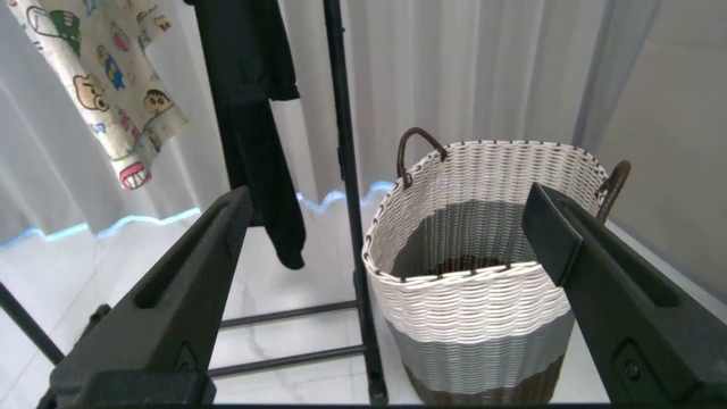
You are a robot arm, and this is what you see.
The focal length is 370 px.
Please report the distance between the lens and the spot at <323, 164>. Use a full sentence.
The camera is separated from the spot at <323, 164> by 126.6 centimetres.
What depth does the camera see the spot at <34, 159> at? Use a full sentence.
The estimated depth of the spot at <34, 159> from the camera is 113.1 centimetres.
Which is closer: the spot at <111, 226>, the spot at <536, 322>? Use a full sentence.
Between the spot at <111, 226> and the spot at <536, 322>, the one closer to the camera is the spot at <536, 322>.
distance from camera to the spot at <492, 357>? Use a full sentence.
The distance between the lens and the spot at <492, 357> is 54.9 centimetres.
